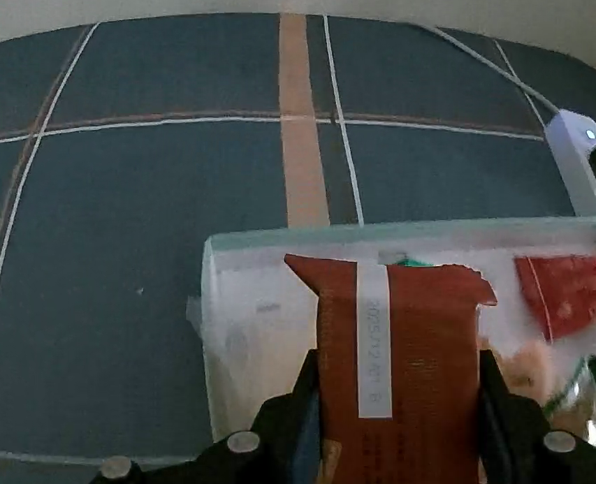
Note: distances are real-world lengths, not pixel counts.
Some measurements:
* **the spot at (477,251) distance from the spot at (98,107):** 300 mm
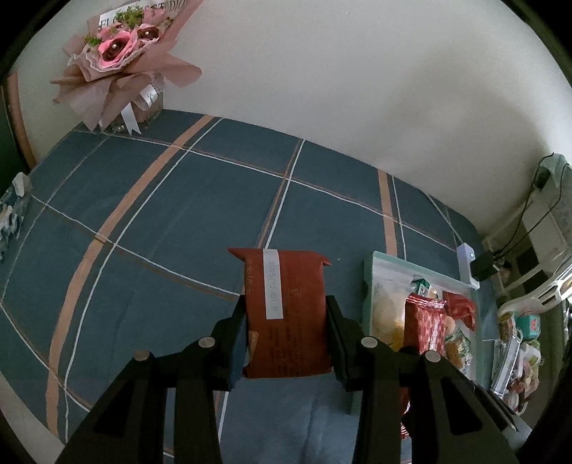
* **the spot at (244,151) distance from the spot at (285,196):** 133 mm
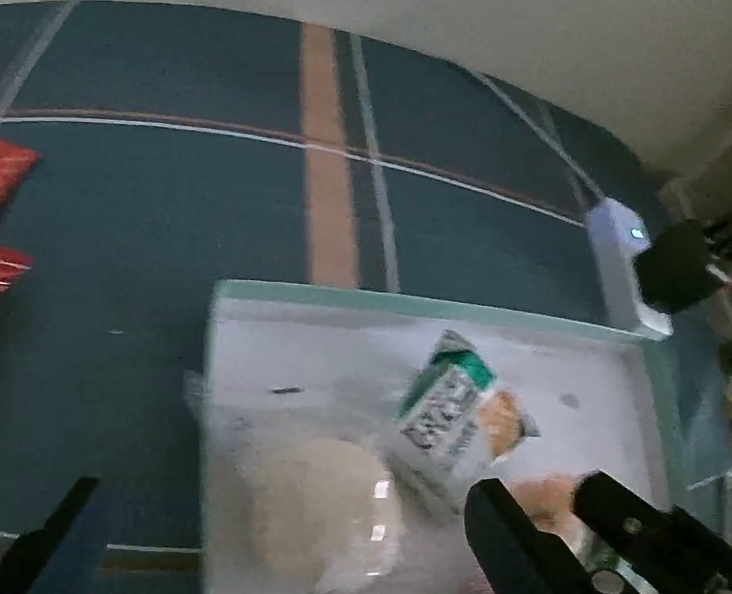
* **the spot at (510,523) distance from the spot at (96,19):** 394 mm
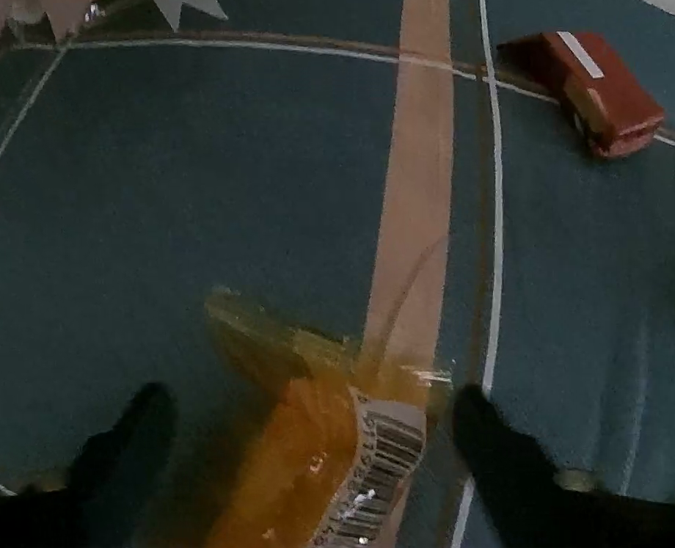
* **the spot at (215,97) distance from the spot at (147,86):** 38 mm
